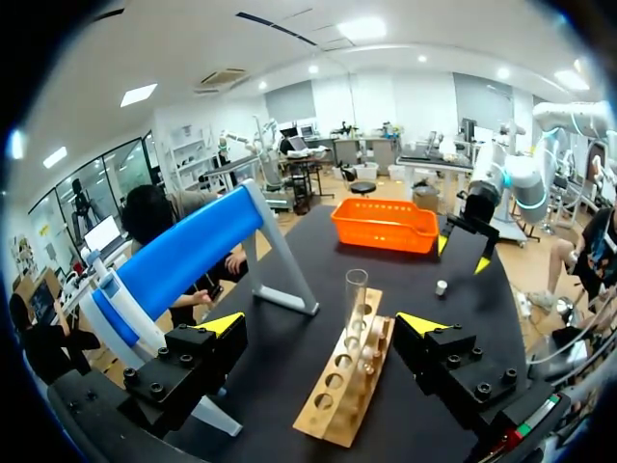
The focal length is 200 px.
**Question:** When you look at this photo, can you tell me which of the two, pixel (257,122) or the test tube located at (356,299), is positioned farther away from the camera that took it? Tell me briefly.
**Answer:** Pixel (257,122) is further.

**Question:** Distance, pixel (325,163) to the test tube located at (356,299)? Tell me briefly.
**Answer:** 4.99m or so.

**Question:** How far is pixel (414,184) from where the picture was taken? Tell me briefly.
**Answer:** 2.46m.

